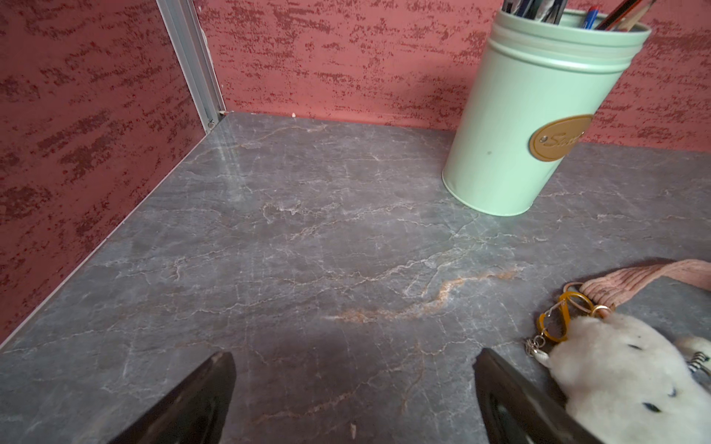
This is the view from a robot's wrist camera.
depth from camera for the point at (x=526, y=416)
It's roughly 67 millimetres from the lens.

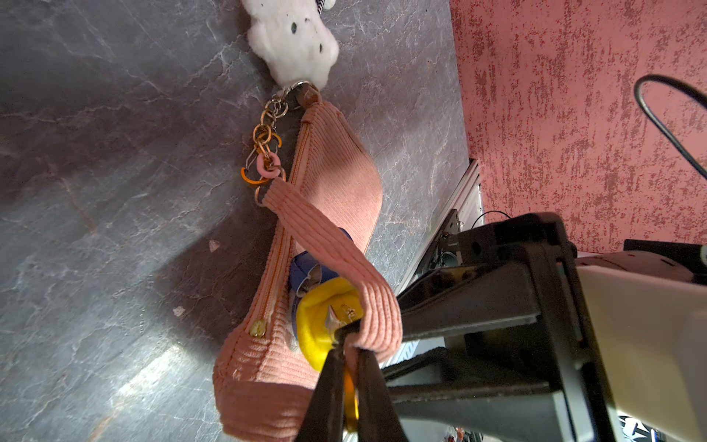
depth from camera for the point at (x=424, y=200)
It's roughly 464 millimetres from the lens.

